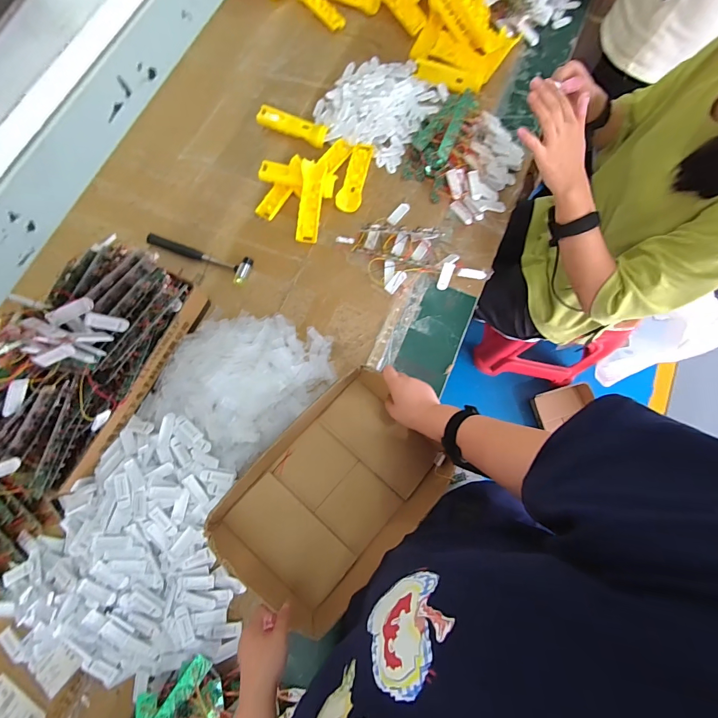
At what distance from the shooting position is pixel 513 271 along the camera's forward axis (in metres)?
0.952

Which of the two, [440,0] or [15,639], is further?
[440,0]

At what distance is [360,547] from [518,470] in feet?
1.138

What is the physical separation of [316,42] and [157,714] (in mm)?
1377

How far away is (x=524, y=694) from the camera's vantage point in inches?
7.05

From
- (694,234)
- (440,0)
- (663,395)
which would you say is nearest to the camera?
(694,234)

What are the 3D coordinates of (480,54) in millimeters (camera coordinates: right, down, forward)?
(293, -731, 883)

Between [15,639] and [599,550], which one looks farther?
[15,639]

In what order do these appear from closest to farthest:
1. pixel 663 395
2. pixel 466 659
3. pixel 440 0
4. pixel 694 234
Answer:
pixel 466 659 → pixel 694 234 → pixel 440 0 → pixel 663 395

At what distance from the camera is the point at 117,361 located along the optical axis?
608 mm

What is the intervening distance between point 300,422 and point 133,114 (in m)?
0.481

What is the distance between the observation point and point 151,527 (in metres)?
0.619

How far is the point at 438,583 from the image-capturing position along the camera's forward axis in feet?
0.846

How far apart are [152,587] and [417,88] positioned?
1144 mm

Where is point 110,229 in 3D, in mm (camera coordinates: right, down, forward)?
(-557, -290, 825)

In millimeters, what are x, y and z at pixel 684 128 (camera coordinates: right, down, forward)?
(548, -388, 619)

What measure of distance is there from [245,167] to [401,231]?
0.397 m

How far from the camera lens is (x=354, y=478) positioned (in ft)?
2.147

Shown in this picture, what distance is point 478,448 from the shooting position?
0.456 meters

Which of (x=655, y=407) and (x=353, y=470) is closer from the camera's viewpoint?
(x=353, y=470)

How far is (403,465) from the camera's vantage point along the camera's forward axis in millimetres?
662

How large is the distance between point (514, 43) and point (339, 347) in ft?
2.961

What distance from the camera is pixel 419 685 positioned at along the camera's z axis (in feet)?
0.685
